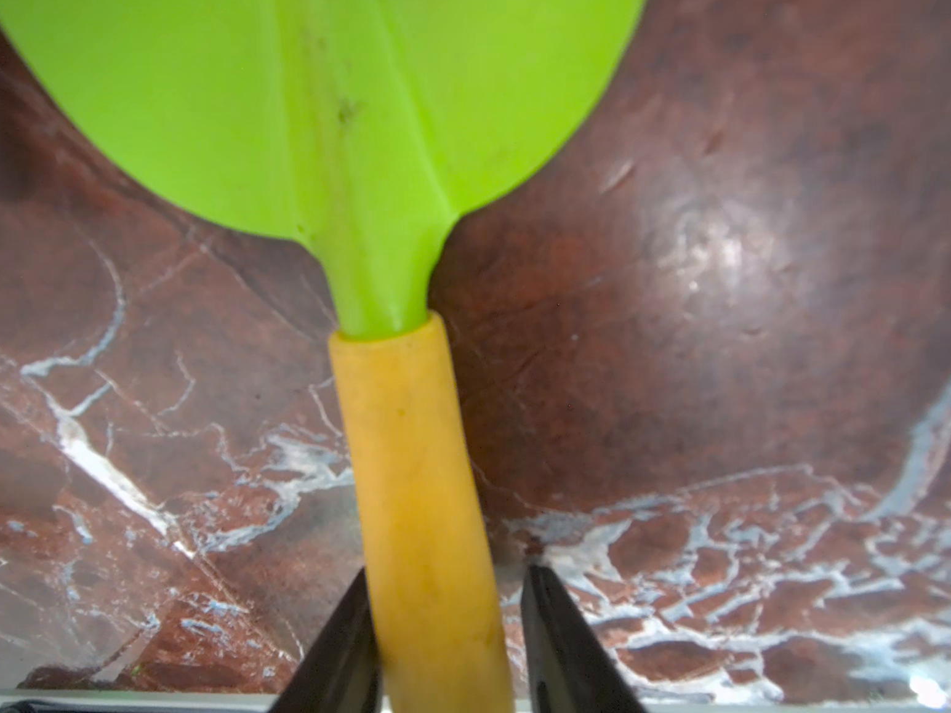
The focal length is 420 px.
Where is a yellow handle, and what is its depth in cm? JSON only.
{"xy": [428, 560], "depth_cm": 6.4}
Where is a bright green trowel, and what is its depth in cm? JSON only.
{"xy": [329, 111], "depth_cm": 5.1}
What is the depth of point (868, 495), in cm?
7.4
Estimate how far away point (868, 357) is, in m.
0.061
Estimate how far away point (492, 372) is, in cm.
7.3
